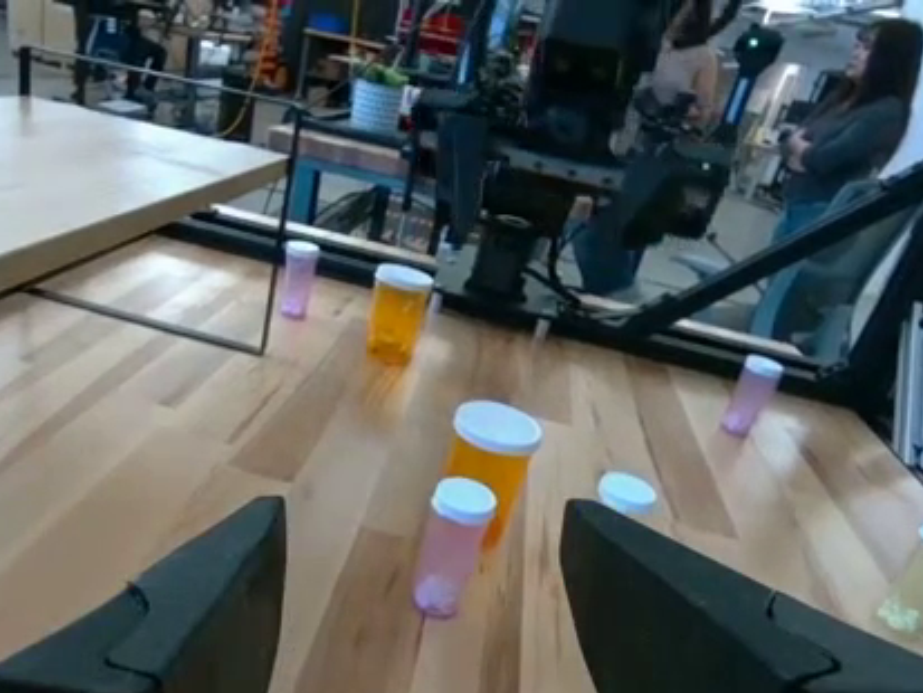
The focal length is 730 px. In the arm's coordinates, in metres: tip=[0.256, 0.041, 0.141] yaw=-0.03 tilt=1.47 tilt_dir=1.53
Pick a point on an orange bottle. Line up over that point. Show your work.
Orange bottle: at (492, 466)
Going straight down, the gripper lands: below the image
Gap right in the image ≈ 0.064 m
Gap up in the image ≈ 0.208 m
Image right, in the arm's axes = (cos(yaw), sin(yaw)) = (cos(-0.03), sin(-0.03)) = (1.000, -0.030)
Image up, in the arm's axes = (-sin(yaw), cos(yaw)) = (0.030, 1.000)
Move = gap right · image right + gap up · image up = 0.064 · (1.000, -0.030) + 0.208 · (0.030, 1.000) = (0.070, 0.206) m
Target = tip + move = (0.256, 0.041) + (0.070, 0.206) = (0.326, 0.247) m
Length of the move = √(0.070² + 0.206²) = 0.218 m
Lined up already (within 0.02 m)? 0.218 ≥ 0.02, so no
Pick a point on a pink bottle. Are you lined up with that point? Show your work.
Pink bottle: at (452, 544)
Going straight down, the gripper lands: below the image
Gap right in the image ≈ 0.045 m
Gap up in the image ≈ 0.165 m
Image right, in the arm's axes = (cos(yaw), sin(yaw)) = (cos(-0.03), sin(-0.03)) = (1.000, -0.030)
Image up, in the arm's axes = (-sin(yaw), cos(yaw)) = (0.030, 1.000)
Move = gap right · image right + gap up · image up = 0.045 · (1.000, -0.030) + 0.165 · (0.030, 1.000) = (0.050, 0.164) m
Target = tip + move = (0.256, 0.041) + (0.050, 0.164) = (0.306, 0.205) m
Length of the move = √(0.050² + 0.164²) = 0.171 m
Lined up (within 0.02 m)? 0.171 ≥ 0.02, so no
